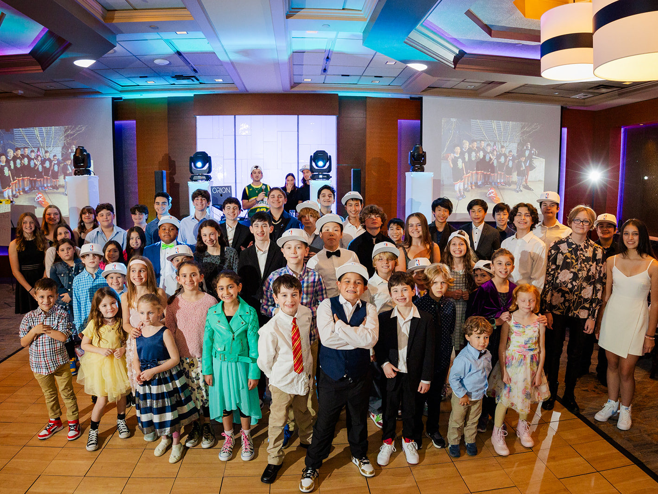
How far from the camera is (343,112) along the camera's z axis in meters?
8.14

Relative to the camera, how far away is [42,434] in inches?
117

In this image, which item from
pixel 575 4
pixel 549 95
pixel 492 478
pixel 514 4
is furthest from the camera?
pixel 549 95

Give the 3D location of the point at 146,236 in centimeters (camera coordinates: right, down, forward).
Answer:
(-192, -11, 444)

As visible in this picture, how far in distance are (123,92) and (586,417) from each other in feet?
28.5

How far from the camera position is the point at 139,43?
542cm

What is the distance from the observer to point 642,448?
9.27 ft

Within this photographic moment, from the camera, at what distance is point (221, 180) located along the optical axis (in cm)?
828

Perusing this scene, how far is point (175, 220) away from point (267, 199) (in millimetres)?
1939

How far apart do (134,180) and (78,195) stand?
1.99 m

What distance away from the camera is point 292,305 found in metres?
2.52

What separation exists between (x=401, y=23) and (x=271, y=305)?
3.33 meters

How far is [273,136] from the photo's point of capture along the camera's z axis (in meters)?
8.18

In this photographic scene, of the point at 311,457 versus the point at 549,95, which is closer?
the point at 311,457

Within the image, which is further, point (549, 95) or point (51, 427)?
point (549, 95)

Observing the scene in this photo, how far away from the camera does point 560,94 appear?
25.0ft

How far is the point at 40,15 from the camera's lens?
423 cm

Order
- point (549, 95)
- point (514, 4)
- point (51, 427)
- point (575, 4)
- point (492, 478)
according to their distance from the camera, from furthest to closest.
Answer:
point (549, 95), point (514, 4), point (51, 427), point (492, 478), point (575, 4)

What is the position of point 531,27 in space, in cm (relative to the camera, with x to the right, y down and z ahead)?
(247, -267, 504)

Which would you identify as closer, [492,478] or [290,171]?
[492,478]

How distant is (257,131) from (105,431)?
20.4ft

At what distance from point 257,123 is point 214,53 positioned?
2.30m

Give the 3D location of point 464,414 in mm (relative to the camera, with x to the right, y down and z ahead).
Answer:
(894, 1110, 2742)
